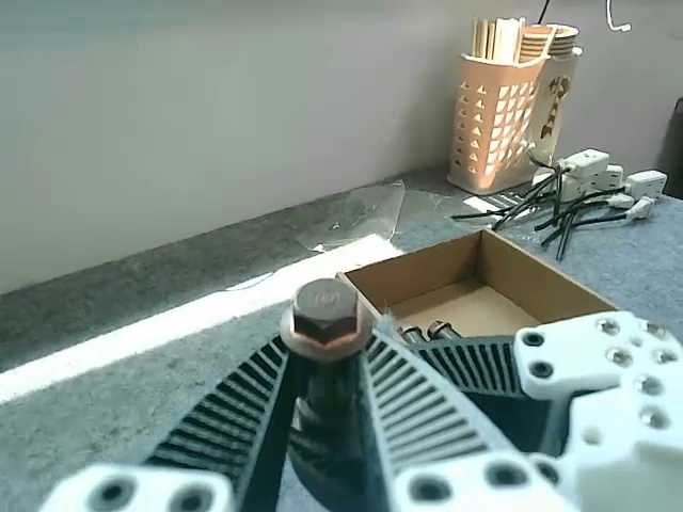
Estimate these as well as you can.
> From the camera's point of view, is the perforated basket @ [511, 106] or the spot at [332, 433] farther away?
perforated basket @ [511, 106]
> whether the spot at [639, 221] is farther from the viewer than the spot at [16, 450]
Yep.
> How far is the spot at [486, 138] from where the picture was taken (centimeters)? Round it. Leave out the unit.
57
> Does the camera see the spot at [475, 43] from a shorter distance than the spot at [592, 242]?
Nope.
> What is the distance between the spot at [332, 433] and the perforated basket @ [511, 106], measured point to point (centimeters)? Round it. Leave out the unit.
51
